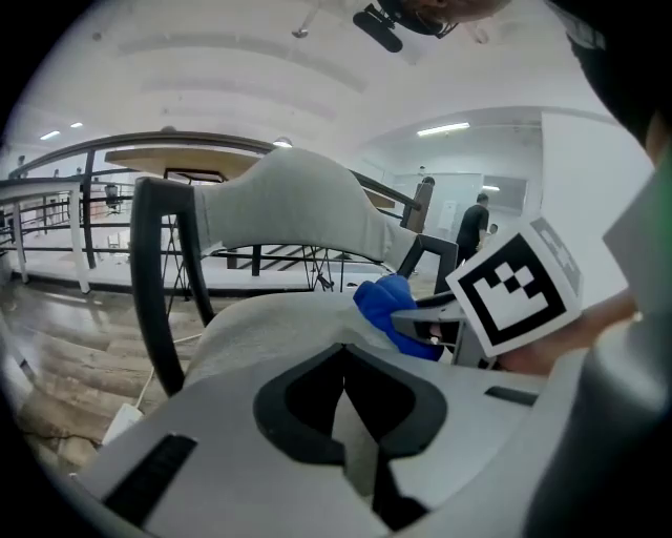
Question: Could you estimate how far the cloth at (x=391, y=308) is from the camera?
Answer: I'd estimate 21.1 centimetres.

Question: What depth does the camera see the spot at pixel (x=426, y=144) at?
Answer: Depth: 284.4 centimetres.

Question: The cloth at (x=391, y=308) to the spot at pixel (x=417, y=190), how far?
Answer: About 196.0 centimetres.

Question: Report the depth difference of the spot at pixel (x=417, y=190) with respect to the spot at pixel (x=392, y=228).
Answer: The spot at pixel (x=417, y=190) is 125.1 centimetres farther back.

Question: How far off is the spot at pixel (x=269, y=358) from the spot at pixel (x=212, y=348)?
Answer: Straight line: 7.7 centimetres.

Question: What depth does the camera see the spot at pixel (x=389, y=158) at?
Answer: 370.6 centimetres from the camera.

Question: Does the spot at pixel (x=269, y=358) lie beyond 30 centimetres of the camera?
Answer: No

